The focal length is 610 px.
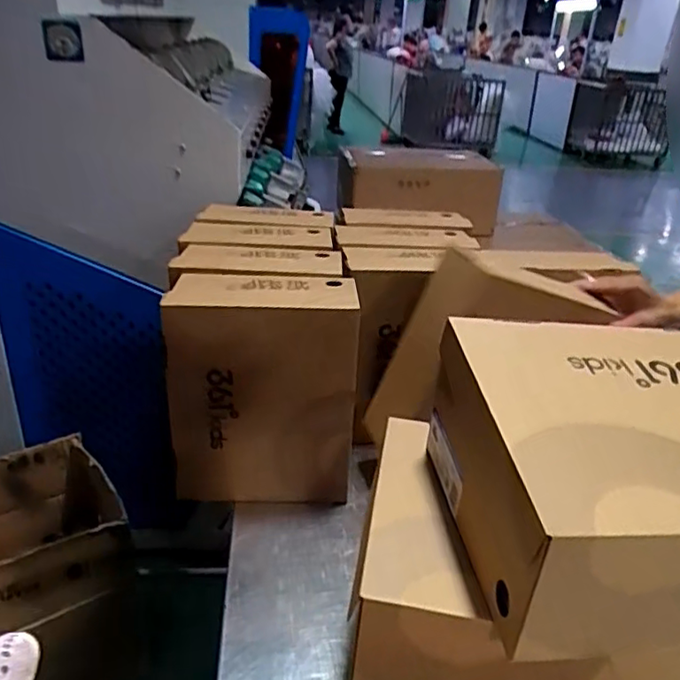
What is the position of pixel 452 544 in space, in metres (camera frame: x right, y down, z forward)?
(0.096, 0.176, 0.521)

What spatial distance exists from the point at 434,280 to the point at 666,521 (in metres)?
0.512

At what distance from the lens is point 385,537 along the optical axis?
51.0 cm

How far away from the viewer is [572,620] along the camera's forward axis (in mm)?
408

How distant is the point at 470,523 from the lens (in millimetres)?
500

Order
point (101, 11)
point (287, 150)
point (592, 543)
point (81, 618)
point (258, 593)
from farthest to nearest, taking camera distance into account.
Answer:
1. point (287, 150)
2. point (81, 618)
3. point (101, 11)
4. point (258, 593)
5. point (592, 543)

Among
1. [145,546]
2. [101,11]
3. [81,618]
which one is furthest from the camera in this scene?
[145,546]

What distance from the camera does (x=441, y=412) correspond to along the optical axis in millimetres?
586

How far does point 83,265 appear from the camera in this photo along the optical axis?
4.132 feet

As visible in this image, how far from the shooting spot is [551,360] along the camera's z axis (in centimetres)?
53.1

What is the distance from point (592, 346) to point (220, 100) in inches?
42.93

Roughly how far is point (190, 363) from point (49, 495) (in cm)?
83.8

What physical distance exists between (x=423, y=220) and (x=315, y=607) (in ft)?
2.293

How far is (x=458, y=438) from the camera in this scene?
538mm

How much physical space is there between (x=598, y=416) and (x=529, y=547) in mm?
146

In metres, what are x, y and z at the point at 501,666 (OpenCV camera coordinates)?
(0.124, 0.251, 0.467)

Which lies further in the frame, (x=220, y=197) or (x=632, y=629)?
(x=220, y=197)

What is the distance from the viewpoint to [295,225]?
1049mm

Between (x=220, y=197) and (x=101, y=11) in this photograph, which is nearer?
(x=101, y=11)

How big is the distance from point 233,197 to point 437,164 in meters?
1.586

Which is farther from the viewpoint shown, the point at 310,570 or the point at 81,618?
the point at 81,618

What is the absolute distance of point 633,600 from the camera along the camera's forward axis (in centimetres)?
40.5

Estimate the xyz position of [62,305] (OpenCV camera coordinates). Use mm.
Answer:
(-605, -76, 1321)
